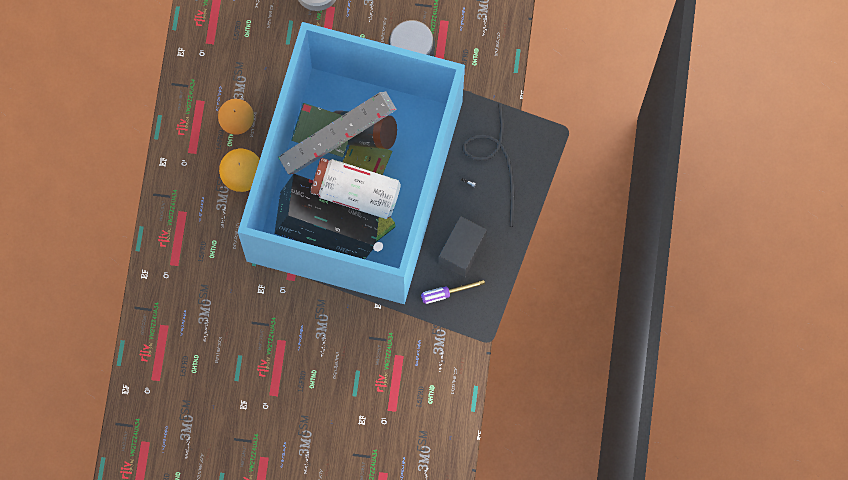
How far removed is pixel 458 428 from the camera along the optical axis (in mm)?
4080

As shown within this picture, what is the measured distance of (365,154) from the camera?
4.153 meters

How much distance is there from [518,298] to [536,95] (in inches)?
18.06

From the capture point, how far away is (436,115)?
421.8 cm

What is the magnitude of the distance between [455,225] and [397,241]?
122mm

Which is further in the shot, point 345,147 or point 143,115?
point 143,115

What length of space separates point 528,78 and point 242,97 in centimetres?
95.8

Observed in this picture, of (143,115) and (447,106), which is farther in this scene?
(143,115)

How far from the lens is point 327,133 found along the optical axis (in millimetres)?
3986

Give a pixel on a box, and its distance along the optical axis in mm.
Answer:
[337, 133], 3982 mm

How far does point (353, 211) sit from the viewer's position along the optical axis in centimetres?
405.6

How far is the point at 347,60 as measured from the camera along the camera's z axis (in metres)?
4.134

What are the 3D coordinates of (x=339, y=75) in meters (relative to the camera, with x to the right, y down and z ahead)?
(-0.158, -0.307, 4.235)

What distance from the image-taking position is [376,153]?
416.1cm

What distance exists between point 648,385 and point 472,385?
0.381m

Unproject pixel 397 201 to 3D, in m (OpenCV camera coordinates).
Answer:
(-0.049, -0.071, 4.177)

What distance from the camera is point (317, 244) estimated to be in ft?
13.264

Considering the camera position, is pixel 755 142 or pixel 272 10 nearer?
pixel 272 10
